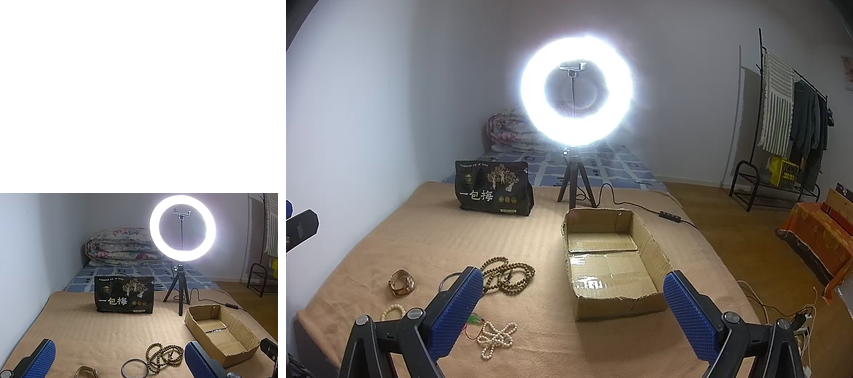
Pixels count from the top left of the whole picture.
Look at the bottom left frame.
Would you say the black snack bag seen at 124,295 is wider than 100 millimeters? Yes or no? Yes
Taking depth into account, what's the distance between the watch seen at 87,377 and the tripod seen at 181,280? 494 millimeters
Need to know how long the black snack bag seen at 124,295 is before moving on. 233 millimeters
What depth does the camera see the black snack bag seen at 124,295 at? 617 millimeters
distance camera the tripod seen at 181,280 606 millimeters
